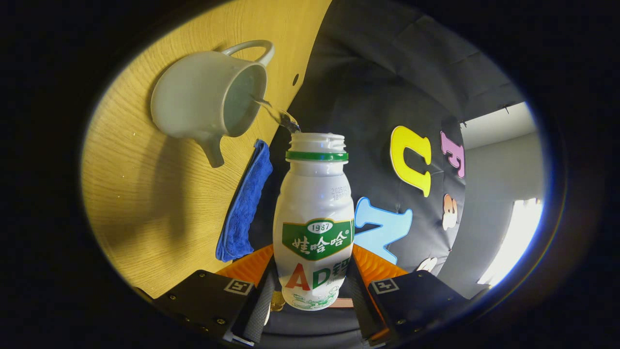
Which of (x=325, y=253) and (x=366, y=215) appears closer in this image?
(x=325, y=253)

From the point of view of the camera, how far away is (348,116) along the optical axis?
574 millimetres

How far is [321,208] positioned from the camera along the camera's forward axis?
0.271 ft

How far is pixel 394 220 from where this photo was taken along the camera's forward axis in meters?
0.510

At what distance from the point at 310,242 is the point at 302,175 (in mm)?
44

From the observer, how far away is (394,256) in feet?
1.645

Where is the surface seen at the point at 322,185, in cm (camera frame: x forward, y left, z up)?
(8.6, -0.6, -0.5)

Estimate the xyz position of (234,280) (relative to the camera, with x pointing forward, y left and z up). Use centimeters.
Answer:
(6.3, 4.5, -6.8)

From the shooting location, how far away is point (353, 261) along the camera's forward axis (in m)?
0.102

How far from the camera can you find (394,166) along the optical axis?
21.65 inches

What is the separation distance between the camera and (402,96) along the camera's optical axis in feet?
1.805

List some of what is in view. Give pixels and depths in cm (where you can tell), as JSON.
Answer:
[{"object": "folded blue cloth", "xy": [244, 203], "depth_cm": 35.4}, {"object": "white teapot", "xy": [203, 97]}, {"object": "white water bottle", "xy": [315, 218]}]

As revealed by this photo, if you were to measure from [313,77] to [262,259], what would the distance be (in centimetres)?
68.2

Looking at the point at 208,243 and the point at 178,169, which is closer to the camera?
the point at 178,169

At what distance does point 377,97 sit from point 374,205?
0.518 m

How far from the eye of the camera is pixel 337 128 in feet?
1.917

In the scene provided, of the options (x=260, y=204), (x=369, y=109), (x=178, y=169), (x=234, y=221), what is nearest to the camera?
(x=178, y=169)

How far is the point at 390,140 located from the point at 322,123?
29.5 centimetres
